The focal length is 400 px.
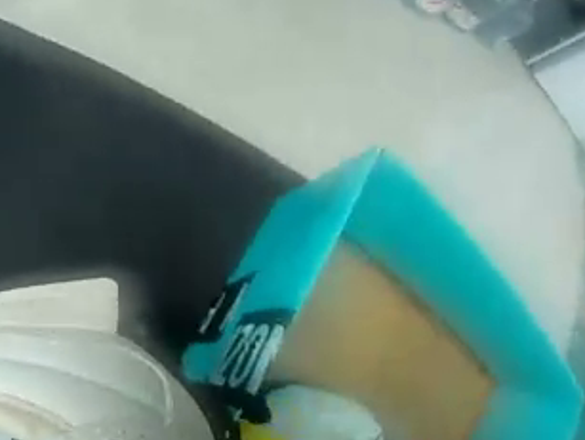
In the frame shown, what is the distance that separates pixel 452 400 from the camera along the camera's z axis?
43.7cm

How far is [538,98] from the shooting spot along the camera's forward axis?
2.243 m

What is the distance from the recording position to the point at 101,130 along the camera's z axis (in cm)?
32.3

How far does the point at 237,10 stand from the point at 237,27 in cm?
8.7

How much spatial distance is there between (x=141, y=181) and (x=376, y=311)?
0.849 feet

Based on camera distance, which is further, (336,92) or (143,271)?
(336,92)

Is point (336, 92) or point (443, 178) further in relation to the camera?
point (443, 178)

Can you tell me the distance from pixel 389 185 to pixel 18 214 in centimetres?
29.2

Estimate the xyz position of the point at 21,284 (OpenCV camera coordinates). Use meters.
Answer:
(-0.218, 0.048, 0.270)

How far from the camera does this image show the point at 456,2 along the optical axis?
1.702m

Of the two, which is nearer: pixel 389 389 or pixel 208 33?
pixel 389 389

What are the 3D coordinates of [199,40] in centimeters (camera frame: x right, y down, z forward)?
(-28.7, -61.4, 124.6)

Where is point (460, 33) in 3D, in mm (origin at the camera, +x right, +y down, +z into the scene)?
(972, -1046, 1945)

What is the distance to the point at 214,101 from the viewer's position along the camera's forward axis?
1.228 metres

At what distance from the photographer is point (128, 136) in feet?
1.094

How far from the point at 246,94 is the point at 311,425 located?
115.7cm

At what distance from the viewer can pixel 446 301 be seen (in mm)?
379

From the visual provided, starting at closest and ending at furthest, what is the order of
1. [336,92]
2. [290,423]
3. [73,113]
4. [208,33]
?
[290,423] → [73,113] → [208,33] → [336,92]

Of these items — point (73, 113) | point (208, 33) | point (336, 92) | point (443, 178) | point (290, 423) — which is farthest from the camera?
point (443, 178)

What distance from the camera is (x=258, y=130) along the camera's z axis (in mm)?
1276

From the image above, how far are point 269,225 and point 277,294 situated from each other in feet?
0.416

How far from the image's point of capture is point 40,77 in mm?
305

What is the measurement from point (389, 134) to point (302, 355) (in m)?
1.311
